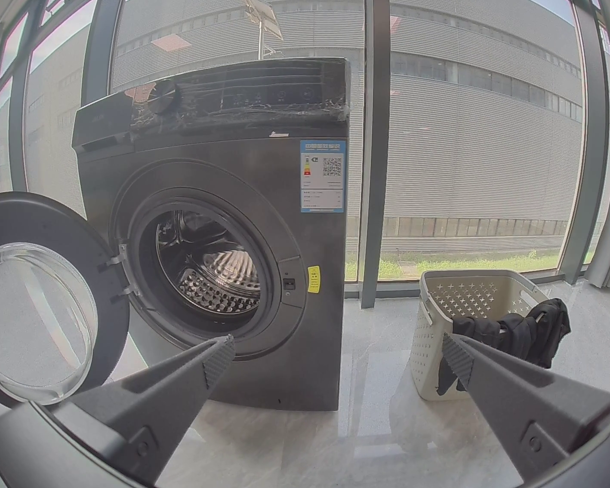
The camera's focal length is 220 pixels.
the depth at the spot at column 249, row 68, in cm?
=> Close to 27.3 cm.
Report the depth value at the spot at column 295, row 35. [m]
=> Roughly 0.723 m.
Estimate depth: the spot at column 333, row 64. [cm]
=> Somewhere near 26.0 cm.
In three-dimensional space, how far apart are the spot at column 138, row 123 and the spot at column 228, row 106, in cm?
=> That's roughly 17.7 cm.
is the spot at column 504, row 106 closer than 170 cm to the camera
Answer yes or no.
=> Yes
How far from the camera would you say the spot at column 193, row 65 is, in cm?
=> It's about 81.1 cm away.
